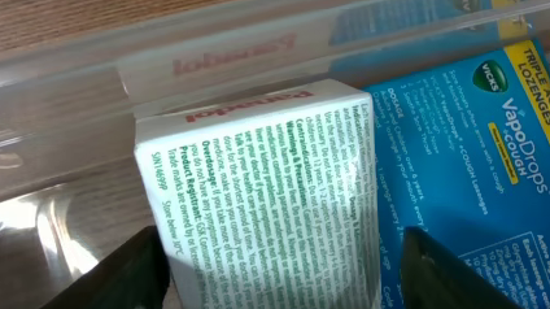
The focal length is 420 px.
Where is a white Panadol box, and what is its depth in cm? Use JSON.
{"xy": [258, 169], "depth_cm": 9.1}
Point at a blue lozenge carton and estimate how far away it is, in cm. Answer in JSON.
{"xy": [481, 173], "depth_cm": 12.4}
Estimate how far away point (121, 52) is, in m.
0.160
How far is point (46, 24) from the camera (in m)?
0.160
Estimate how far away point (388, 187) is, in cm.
12.3
